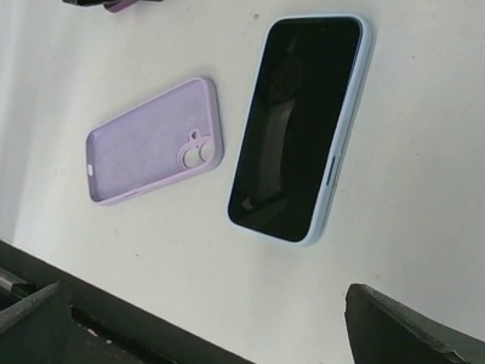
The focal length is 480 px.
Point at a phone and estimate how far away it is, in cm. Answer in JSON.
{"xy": [315, 57], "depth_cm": 30.3}
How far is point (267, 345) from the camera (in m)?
0.332
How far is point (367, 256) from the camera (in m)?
0.288
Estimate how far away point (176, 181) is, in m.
0.387
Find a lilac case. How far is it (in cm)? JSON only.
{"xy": [164, 142], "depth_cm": 40.0}
